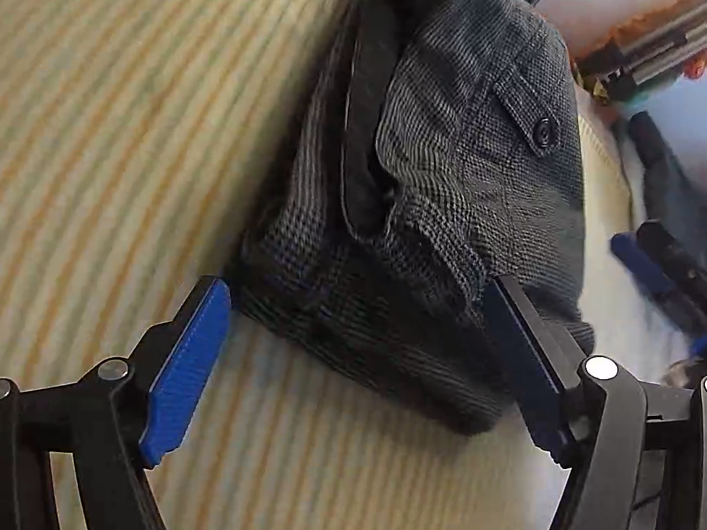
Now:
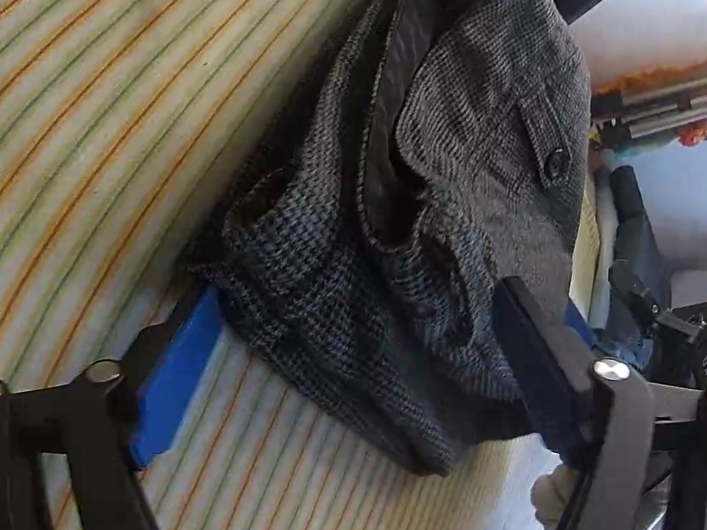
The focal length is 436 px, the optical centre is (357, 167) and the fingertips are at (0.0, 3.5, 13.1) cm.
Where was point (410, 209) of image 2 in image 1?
[385, 206]
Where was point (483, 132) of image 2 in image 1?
[465, 122]
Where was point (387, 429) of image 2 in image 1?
[423, 395]
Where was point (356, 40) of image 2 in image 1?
[327, 74]
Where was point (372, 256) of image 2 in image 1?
[362, 248]
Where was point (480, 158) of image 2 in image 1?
[467, 145]
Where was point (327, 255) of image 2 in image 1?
[323, 255]
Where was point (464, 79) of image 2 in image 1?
[434, 80]
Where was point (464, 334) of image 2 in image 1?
[461, 299]
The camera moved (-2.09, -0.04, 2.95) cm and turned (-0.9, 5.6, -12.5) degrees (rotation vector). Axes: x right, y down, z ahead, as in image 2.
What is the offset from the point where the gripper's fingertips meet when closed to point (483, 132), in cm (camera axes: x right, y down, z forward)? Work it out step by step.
Same point in image 1: (465, 122)
Lens distortion: small
Corrected for the turn = (465, 122) rotated by (0.9, -5.6, 12.5) degrees = (429, 136)
Disparity in x = 429 − 483 = -54 px
Pixels from centre = 429 − 357 = 72 px
Depth = (focal length × move right − pixels from centre × move ahead) / disparity = (436 × (-2.09) − 72 × 2.95) / (-54) = (-911.24 − 212.4) / (-54) = -1123.64 / (-54) = 20.8 cm
Right of the camera ≈ 6.2 cm
Down from the camera ≈ -1.7 cm
Offset = (right, down, depth) − fingertips = (6.2, -1.7, 20.8) − (0.0, 3.5, 13.1) = (6.2, -5.2, 7.7) cm
Would the fingertips close on that exact spot? no
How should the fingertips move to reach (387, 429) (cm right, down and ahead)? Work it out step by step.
Same point in image 1: (423, 395)
Lens distortion: significant, but it mostly cancels in the depth
Corrected for the turn = (423, 395) rotated by (0.9, -5.6, 12.5) degrees = (331, 390)
Disparity in x = 331 − 387 = -56 px
Pixels from centre = 331 − 357 = -26 px
Depth = (focal length × move right − pixels from centre × move ahead) / disparity = (436 × (-2.09) − (-26) × 2.95) / (-56) = (-911.24 − (-76.7)) / (-56) = -834.54 / (-56) = 14.9 cm
Right of the camera ≈ 1.2 cm
Down from the camera ≈ 10.3 cm
Offset = (right, down, depth) − fingertips = (1.2, 10.3, 14.9) − (0.0, 3.5, 13.1) = (1.2, 6.8, 1.8) cm
Would the fingertips close on that exact spot? no
